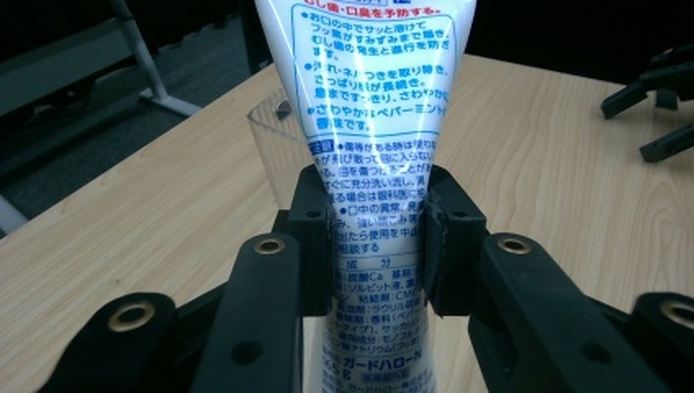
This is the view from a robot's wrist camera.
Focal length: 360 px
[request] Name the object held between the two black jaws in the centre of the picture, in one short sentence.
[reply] It is a white toothpaste tube with blue Japanese text.
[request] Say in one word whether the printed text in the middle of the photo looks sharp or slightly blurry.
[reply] Blurry
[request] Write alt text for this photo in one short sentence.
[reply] A black gripper holds a white tube printed with Japanese text above a light wooden table.
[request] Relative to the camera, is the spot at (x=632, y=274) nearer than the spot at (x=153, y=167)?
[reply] Yes
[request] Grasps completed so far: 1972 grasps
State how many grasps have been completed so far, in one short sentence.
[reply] So far, 1972 grasps have been completed.
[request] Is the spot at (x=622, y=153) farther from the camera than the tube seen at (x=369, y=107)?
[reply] Yes
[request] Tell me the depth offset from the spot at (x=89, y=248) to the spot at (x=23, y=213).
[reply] Around 926 millimetres
